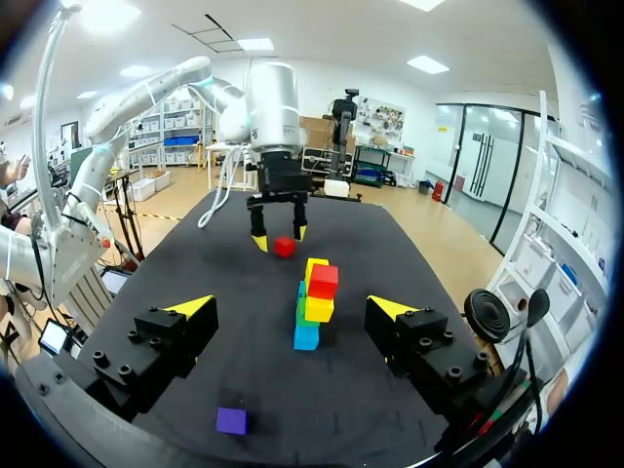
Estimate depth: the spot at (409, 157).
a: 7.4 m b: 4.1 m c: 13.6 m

b: 4.1 m

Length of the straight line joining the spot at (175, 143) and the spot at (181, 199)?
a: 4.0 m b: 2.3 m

b: 2.3 m

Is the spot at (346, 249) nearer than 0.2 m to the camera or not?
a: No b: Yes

a: No

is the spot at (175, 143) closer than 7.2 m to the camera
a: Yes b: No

a: Yes

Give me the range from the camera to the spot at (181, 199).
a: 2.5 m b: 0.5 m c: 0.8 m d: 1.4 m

a: 2.5 m

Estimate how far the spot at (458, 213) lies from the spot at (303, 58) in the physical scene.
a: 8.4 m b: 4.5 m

b: 4.5 m

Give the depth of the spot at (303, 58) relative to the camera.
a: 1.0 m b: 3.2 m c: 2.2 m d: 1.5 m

b: 3.2 m

